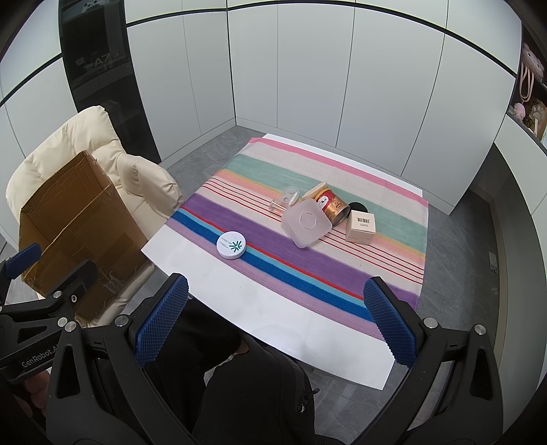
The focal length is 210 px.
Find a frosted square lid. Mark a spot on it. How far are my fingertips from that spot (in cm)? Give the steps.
Where the fingertips would meet: pixel (276, 273), depth ≈ 12.9 cm
Frosted square lid: pixel (304, 221), depth ≈ 39.9 cm
Ahead = object depth − fingertip depth = 39.9 − 12.9 = 27.0 cm
Right of the fingertips ≈ 5.6 cm
Down from the fingertips ≈ -2.5 cm
Straight-line distance = √(ahead² + right² + down²) = √(27.0² + 5.6² + (-2.5)²) = 27.7 cm
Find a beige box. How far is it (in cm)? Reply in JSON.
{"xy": [359, 226], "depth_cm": 38.0}
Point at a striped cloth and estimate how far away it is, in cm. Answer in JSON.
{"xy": [323, 277], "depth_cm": 36.1}
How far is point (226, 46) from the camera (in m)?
1.129
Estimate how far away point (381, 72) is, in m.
0.795
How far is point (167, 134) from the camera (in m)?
1.178
